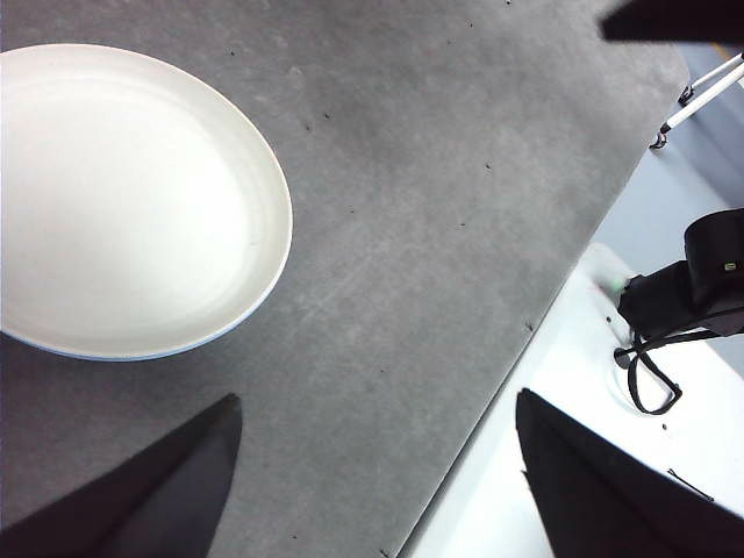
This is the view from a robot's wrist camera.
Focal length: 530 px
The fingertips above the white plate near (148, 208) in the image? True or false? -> False.
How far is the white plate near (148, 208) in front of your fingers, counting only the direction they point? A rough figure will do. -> 0.22 metres.
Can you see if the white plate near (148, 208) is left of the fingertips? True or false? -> True.
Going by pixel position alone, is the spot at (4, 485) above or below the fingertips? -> Below.
